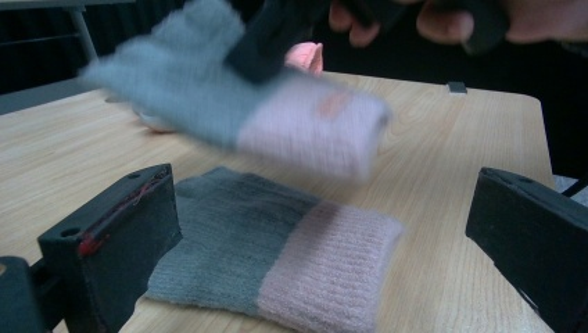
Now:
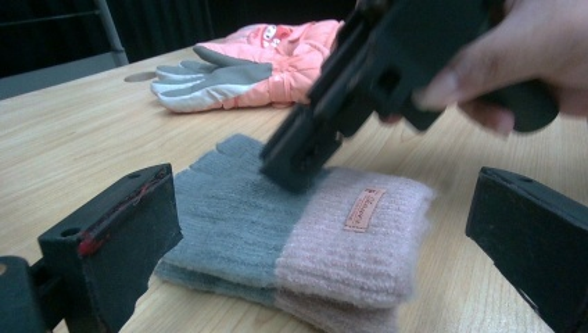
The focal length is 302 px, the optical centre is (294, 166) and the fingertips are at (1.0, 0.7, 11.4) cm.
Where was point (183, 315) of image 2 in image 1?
[167, 329]
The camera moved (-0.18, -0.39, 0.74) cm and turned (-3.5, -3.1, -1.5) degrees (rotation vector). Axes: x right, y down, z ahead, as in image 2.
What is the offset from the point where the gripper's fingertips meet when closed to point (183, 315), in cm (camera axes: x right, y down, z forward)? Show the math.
In image 1: (167, 329)
Lens distortion: small
Corrected for the turn = (167, 329) rotated by (3.5, 3.1, 1.5) degrees = (185, 300)
Disparity in y = 300 − 315 = -15 px
Pixels from centre = 300 − 166 = 134 px
Depth = (focal length × move down − pixels from centre × move ahead) / disparity = (302 × (-0.39) − 134 × 0.74) / (-15) = (-117.78 − 99.16) / (-15) = -216.94 / (-15) = 14.5 cm
Right of the camera = (x − centre x) × depth / focal length = (183 − 294) × 14.5 / 302 = -5.3 cm
Down from the camera = (y − centre y) × depth / focal length = (315 − 166) × 14.5 / 302 = 7.2 cm
Offset = (right, down, depth) − fingertips = (-5.3, 7.2, 14.5) − (1.0, 0.7, 11.4) = (-6.3, 6.5, 3.1) cm
Between the fingers? no
